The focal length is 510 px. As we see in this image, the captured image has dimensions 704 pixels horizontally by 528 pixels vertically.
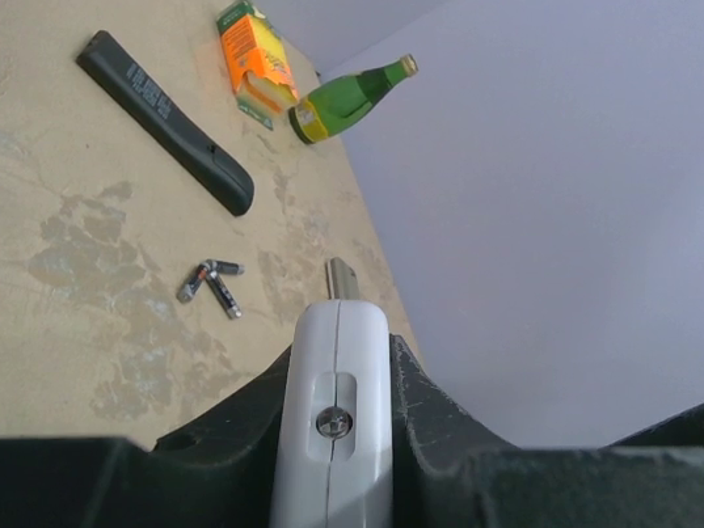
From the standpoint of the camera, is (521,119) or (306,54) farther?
(306,54)

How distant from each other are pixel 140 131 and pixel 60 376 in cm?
21.7

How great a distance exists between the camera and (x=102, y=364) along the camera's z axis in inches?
11.90

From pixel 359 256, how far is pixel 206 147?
34.0cm

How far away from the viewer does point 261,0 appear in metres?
0.76

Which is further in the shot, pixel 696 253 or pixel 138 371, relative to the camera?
pixel 696 253

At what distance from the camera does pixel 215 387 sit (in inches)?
14.84

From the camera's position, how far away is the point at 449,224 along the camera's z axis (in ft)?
2.80

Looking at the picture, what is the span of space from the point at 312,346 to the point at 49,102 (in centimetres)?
34.5

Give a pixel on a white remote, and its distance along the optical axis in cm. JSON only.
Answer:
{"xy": [336, 429], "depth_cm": 7.6}

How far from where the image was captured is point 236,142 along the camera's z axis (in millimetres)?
554

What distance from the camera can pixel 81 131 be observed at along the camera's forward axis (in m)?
0.36

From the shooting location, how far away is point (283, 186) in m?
0.62

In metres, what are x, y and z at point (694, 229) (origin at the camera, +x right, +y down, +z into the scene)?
(0.492, -0.049, 0.701)

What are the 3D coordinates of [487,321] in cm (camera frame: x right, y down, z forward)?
(21.9, 9.3, 81.6)

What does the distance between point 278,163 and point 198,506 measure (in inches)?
23.76

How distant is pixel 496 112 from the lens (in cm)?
83.7

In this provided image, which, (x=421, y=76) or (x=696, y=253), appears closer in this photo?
(x=696, y=253)
